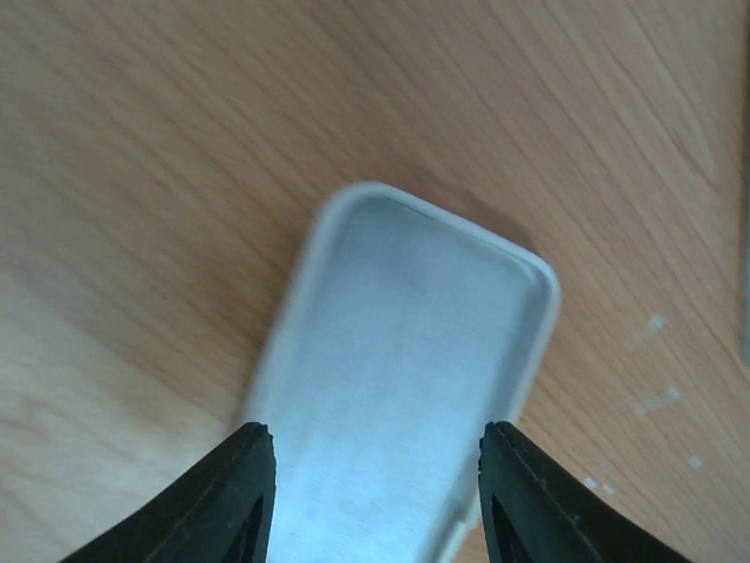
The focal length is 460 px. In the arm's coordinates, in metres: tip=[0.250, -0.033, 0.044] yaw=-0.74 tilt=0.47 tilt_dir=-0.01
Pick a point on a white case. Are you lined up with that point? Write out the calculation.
White case: at (410, 352)
Going straight down, the gripper lands at: (333, 393)
Error right in the image: about 0.024 m
Error up in the image: about 0.010 m
Image right, in the arm's axes = (cos(yaw), sin(yaw)) = (cos(-0.74), sin(-0.74)) = (0.738, -0.674)
Image up, in the arm's axes = (-sin(yaw), cos(yaw)) = (0.674, 0.738)
Move = error right * image right + error up * image up = 0.024 * (0.738, -0.674) + 0.010 * (0.674, 0.738) = (0.024, -0.009) m
Target = tip + move = (0.250, -0.033) + (0.024, -0.009) = (0.274, -0.042) m
Distance to move = sqrt(0.024^2 + (-0.009)^2) = 0.026 m
Lined up (within 0.02 m)? 0.026 >= 0.02, so no
